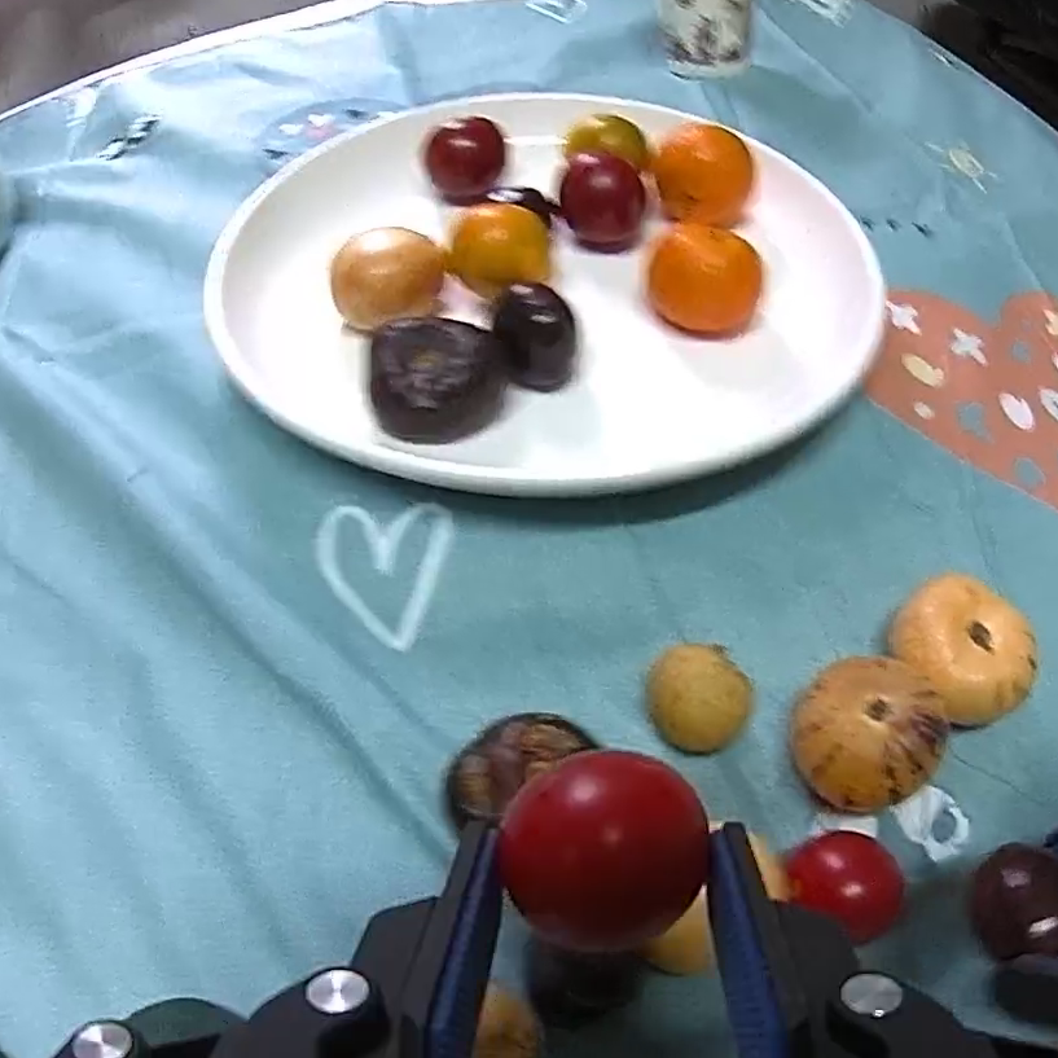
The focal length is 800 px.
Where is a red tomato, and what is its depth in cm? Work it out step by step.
Pixel: (604, 844)
Edge pixels: (500, 850), (709, 850)
Size in the image = 709 - 500 = 209 px
True size ~ 3.1 cm
Distance from the camera = focal length * true size / size in the image = 800 * 3.1 / 209 = 11.9 cm
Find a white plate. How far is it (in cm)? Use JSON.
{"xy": [662, 405], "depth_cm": 26.3}
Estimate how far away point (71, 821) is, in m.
0.19
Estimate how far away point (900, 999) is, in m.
0.08
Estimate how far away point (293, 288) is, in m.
0.27
